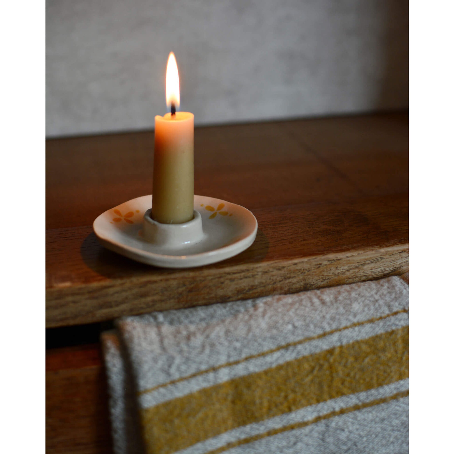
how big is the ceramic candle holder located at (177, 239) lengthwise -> 9.5 cm
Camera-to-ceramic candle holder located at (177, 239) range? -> 38.9 cm
